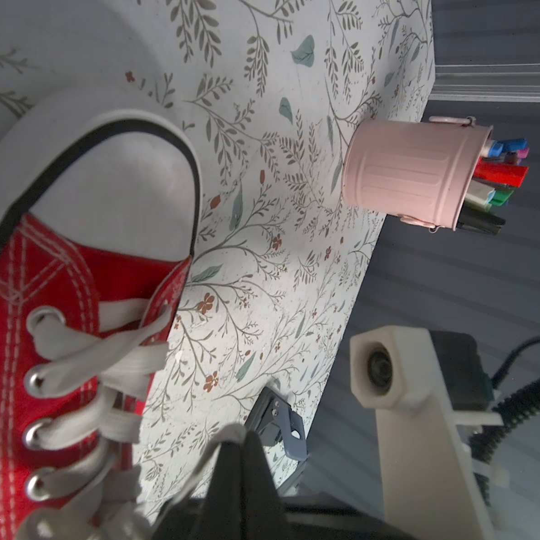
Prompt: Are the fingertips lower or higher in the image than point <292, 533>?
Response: higher

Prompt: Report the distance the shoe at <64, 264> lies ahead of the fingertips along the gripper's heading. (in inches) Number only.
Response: 0.7

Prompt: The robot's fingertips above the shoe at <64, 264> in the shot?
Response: no

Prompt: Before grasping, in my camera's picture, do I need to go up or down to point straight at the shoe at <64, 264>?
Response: up

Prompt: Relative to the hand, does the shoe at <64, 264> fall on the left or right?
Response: left

